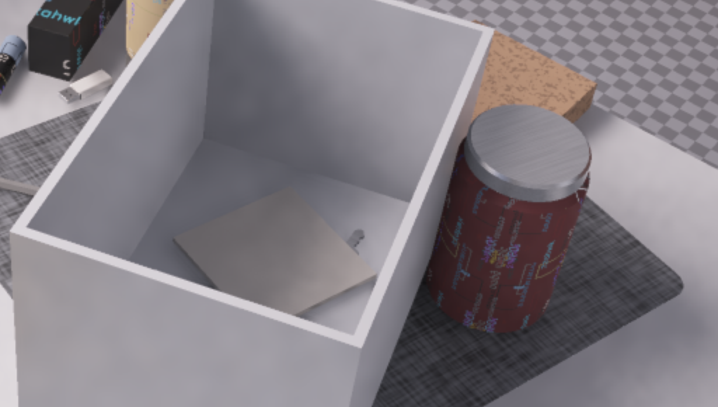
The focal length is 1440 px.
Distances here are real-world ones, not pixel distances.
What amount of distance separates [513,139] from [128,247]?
0.893 ft

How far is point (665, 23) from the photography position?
107.12 inches

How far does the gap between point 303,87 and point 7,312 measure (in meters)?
0.262

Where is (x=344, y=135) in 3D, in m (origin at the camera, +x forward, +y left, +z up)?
(1.048, 0.011, 0.049)

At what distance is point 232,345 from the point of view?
0.773 meters

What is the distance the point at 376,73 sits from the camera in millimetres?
1003

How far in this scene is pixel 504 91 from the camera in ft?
3.751

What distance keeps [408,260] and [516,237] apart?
0.095 m

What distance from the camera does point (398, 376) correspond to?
95.4 cm

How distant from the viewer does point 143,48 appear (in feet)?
2.933

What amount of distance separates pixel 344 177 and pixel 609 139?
0.755ft

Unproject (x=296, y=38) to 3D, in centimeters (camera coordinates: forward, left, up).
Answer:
(100.4, 4.3, 11.5)

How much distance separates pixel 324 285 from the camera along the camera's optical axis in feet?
3.244

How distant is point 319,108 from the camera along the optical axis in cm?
103.9
